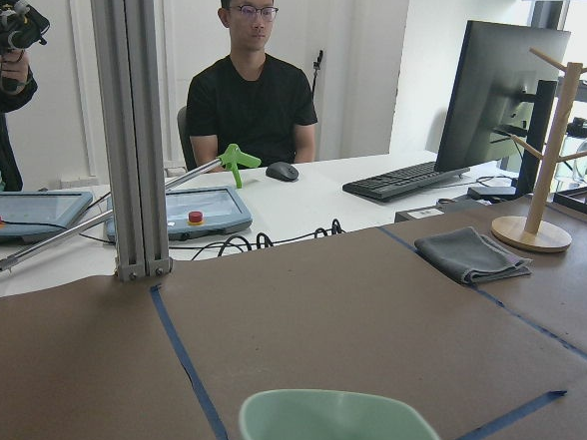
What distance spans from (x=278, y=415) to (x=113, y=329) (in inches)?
15.11

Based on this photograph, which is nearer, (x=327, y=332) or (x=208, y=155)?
(x=327, y=332)

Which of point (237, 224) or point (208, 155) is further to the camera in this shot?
point (208, 155)

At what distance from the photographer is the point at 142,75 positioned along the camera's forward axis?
51.6 cm

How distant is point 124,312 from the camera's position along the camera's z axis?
1.790ft

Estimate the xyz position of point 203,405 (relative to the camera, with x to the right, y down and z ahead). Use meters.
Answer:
(-0.082, 0.168, 0.423)

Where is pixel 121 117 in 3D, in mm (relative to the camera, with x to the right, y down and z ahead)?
(-194, -116, 524)

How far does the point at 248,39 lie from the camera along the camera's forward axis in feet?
5.29

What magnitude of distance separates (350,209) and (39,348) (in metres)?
0.82

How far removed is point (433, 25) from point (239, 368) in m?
2.28

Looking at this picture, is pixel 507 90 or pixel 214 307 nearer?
pixel 214 307

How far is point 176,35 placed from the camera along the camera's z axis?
2421 millimetres

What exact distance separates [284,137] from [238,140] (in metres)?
0.18

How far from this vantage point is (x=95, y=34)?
48.9cm

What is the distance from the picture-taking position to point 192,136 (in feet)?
5.52

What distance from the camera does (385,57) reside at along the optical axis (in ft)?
7.75

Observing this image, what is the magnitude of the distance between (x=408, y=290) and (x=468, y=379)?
0.17m

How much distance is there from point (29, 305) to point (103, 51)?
0.31 m

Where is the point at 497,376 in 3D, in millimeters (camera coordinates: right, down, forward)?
(210, 161, 477)

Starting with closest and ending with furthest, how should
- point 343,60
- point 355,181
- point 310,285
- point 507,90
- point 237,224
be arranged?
point 310,285
point 237,224
point 507,90
point 355,181
point 343,60

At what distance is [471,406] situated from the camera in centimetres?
43.7

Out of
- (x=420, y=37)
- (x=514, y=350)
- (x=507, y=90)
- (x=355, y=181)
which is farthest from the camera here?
(x=420, y=37)

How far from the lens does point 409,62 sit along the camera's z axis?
7.579ft
